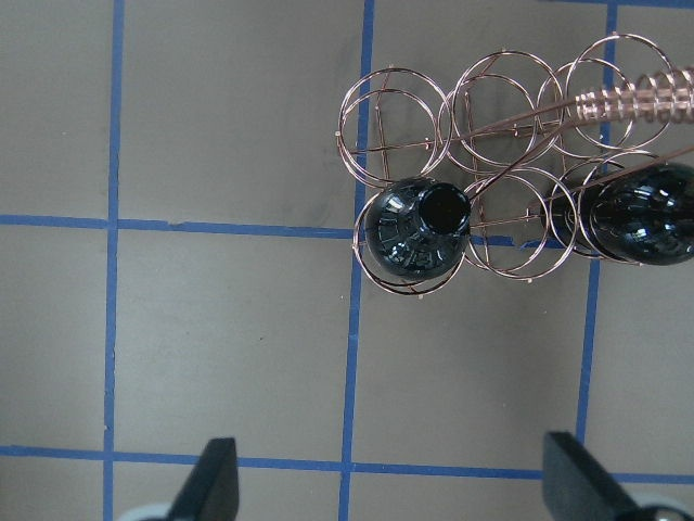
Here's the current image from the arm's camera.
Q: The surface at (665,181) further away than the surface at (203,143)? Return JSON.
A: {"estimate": false}
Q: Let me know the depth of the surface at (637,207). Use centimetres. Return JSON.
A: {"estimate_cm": 33.7}
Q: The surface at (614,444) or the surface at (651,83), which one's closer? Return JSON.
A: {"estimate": "surface at (651,83)"}
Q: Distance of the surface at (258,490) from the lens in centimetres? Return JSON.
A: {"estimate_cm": 51.5}
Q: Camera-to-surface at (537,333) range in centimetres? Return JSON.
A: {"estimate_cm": 50.4}
